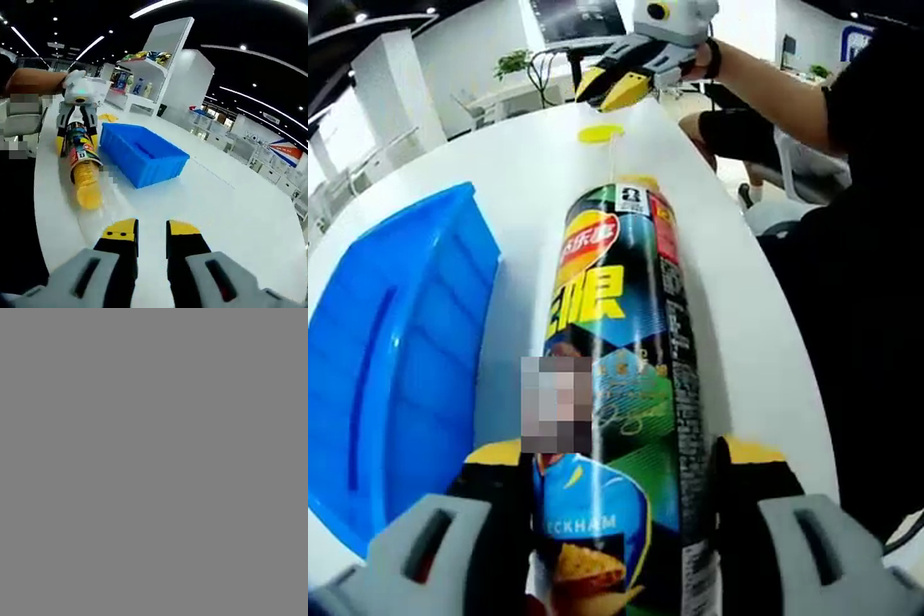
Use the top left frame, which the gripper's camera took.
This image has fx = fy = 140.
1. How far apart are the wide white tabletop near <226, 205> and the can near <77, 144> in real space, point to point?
0.406 m or so.
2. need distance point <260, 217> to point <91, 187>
Somewhere around 0.494 m.
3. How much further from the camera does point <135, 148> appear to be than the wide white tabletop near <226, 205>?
That's about 0.148 m.
